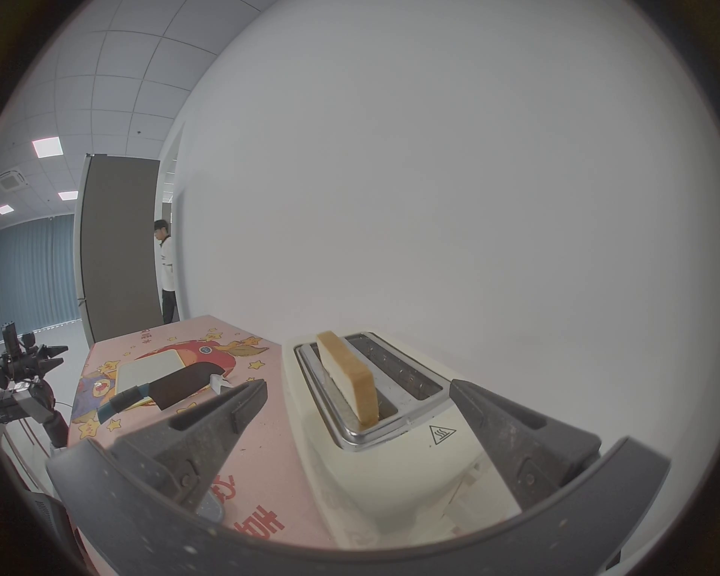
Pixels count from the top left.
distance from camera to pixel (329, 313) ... 39.0 cm
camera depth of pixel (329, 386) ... 13.5 cm
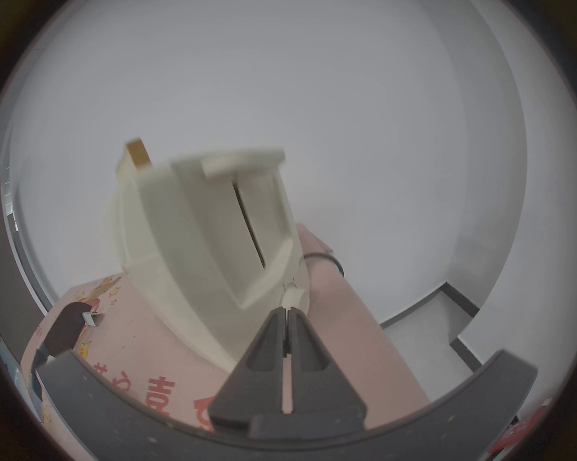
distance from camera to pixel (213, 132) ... 31.2 cm
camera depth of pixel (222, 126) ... 31.1 cm
